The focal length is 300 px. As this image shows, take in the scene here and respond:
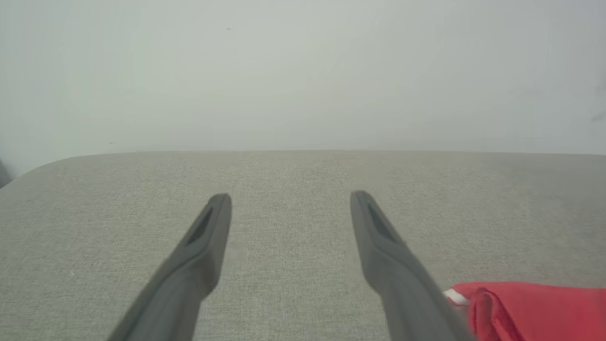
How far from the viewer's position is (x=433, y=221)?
316mm

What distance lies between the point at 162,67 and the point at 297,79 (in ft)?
0.869

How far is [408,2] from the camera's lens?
0.558 m

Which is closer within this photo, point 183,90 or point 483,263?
point 483,263

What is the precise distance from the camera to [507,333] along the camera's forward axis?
0.172m

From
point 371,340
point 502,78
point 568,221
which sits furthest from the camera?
point 502,78

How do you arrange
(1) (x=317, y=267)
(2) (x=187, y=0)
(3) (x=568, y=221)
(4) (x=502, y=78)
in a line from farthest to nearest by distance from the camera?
1. (4) (x=502, y=78)
2. (2) (x=187, y=0)
3. (3) (x=568, y=221)
4. (1) (x=317, y=267)

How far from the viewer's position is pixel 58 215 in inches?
12.47

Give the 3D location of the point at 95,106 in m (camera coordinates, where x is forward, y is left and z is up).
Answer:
(0.620, 0.430, 0.132)

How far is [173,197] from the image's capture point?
34.5 centimetres

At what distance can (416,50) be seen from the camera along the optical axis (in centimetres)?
59.8

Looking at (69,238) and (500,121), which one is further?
(500,121)

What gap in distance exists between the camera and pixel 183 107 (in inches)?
24.75

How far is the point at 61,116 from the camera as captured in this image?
62.6 centimetres

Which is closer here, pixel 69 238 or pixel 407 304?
pixel 407 304

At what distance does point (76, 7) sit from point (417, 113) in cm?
69.0

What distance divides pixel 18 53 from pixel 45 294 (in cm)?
57.7

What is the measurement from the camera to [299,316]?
0.717 feet

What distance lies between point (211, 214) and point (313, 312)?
16.0 centimetres

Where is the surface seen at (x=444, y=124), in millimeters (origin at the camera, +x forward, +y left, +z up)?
(673, -319, 104)

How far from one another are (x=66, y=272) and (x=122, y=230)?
0.190 ft

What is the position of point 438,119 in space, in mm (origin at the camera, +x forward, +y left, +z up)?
(668, -301, 113)

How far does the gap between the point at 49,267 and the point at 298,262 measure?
21.5 cm
